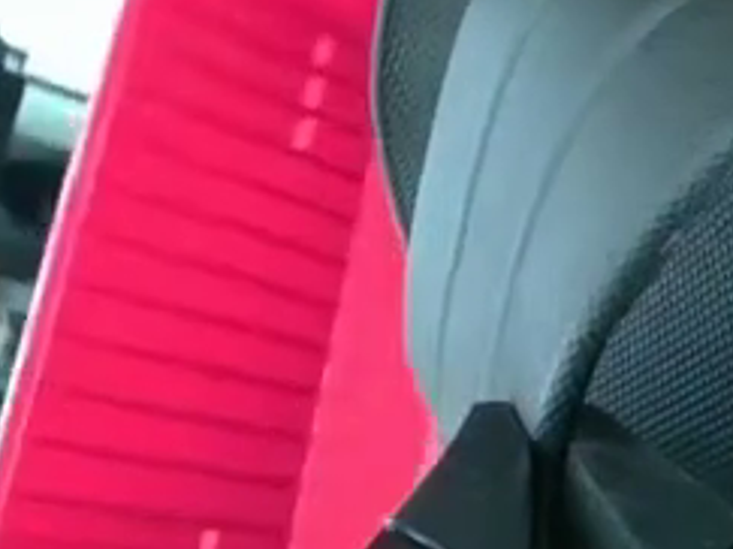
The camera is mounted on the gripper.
the surface at x=64, y=460 vs the surface at x=514, y=212 nearer	the surface at x=514, y=212
measured distance the surface at x=668, y=315 to the surface at x=34, y=4	410.5 cm
the surface at x=550, y=22 depth (from camera)	11.9 cm
the surface at x=668, y=315 or the surface at x=98, y=239 farther away	the surface at x=98, y=239
true distance the surface at x=514, y=212 to the surface at x=98, y=239	53.6 cm
